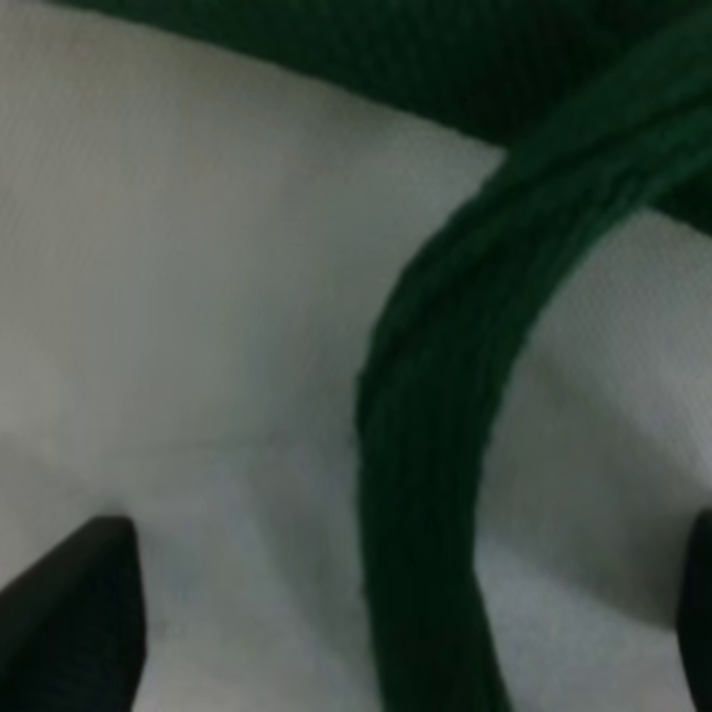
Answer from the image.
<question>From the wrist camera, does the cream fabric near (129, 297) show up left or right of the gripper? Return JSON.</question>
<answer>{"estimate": "left"}</answer>
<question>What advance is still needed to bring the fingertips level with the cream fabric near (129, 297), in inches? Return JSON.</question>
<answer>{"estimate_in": 0.3}</answer>
